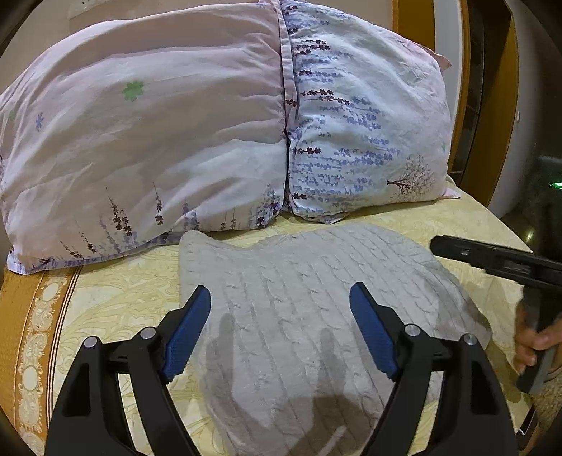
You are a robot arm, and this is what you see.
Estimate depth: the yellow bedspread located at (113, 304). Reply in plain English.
It's roughly 0.190 meters from the lens.

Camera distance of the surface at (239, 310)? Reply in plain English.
It's roughly 0.148 meters from the lens.

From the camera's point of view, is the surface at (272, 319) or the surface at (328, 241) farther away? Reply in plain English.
Probably the surface at (328, 241).

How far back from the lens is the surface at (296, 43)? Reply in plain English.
The surface at (296, 43) sits about 0.241 meters away.

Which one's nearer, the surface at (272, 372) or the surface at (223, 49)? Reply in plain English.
Closer: the surface at (272, 372)

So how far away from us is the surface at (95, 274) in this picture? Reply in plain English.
Somewhere near 0.220 meters.

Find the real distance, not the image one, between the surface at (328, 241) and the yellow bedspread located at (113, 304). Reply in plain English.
0.259 meters

